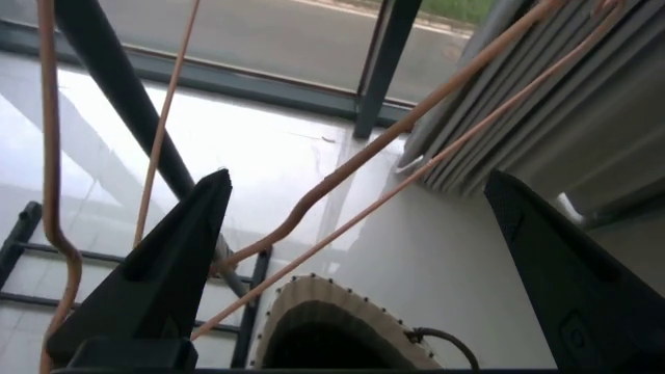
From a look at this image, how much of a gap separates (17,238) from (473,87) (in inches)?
54.17

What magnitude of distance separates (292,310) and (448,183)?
29.48 inches

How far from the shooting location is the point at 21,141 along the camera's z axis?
3.641 ft

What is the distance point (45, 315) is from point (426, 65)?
54.32 inches

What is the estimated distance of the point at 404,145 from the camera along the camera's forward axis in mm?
1300

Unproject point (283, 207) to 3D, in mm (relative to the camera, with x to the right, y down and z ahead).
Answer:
(-154, 71, 1140)

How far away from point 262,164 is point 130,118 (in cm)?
95.7

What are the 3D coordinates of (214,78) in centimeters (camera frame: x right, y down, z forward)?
(-41.7, -39.6, 122.9)

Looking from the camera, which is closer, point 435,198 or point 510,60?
point 510,60

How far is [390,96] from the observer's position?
1.27 metres

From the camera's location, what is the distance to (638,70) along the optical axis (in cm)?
76.1

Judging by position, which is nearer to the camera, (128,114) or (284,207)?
(128,114)

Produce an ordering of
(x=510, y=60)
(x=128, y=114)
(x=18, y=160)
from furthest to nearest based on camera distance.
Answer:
1. (x=18, y=160)
2. (x=510, y=60)
3. (x=128, y=114)

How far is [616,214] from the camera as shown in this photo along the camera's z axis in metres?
1.19

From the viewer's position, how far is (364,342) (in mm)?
866

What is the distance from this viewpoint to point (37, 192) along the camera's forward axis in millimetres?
1065

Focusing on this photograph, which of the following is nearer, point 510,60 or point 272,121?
point 510,60

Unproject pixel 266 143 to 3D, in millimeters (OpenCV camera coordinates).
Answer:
(-223, -153, 1209)

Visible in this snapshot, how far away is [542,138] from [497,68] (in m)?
0.34

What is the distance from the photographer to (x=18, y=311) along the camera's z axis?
3.087ft

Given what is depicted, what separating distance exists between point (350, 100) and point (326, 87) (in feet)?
0.33

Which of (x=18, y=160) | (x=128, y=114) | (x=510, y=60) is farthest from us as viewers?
(x=18, y=160)

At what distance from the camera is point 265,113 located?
1251mm
